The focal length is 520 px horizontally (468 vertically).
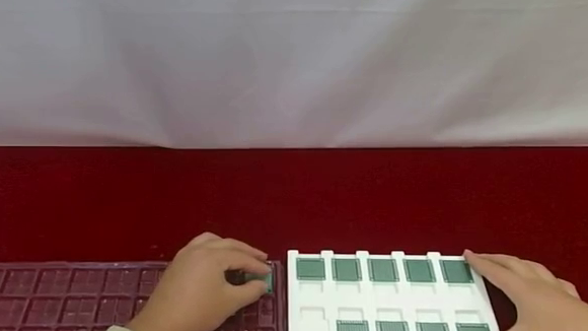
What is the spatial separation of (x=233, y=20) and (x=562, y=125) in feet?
1.440

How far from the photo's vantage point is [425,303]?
53.0 centimetres

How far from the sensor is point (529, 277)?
20.13 inches

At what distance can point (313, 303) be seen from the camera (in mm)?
524

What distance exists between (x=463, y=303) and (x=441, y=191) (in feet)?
0.547

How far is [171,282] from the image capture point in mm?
452

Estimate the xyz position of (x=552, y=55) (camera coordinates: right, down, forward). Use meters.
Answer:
(0.284, -0.134, 0.612)

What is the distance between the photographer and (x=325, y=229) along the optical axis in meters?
0.592

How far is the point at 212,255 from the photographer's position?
1.555 ft

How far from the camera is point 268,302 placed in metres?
0.529

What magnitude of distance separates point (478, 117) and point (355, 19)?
220 mm

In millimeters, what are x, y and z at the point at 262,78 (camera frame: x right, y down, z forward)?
(-37, -112, 611)

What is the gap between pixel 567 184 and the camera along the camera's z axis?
66.7 cm

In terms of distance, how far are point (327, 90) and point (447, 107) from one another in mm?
150

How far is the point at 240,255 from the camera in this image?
497 mm

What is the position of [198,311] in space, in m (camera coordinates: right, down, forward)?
(-0.084, 0.141, 0.439)
